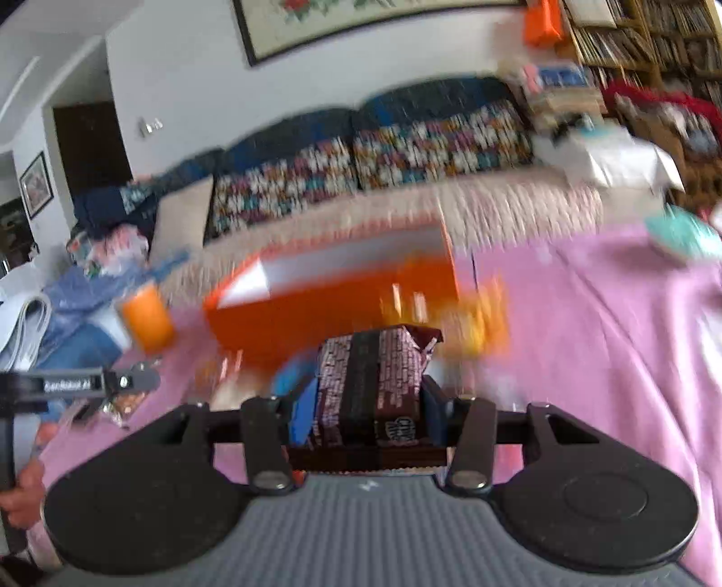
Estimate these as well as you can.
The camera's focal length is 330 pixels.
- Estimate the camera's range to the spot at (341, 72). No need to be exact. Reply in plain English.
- Looking through the camera, the spot at (341, 72) is about 151 centimetres away.
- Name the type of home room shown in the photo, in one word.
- Lounge
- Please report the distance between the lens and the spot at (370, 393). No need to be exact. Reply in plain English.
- The distance between the lens and the spot at (370, 393) is 12 centimetres.
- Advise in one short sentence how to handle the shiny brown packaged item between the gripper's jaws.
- Grip it gently by its sides so the wrapper isn't crushed or torn.
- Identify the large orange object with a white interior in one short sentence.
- It is an open box.
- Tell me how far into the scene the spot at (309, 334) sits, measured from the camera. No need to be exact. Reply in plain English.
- Relative to the camera, the spot at (309, 334) sits at a depth of 34 centimetres.
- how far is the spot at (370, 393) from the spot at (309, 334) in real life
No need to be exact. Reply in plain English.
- The direct distance between the spot at (309, 334) and the spot at (370, 393) works out to 23 centimetres.
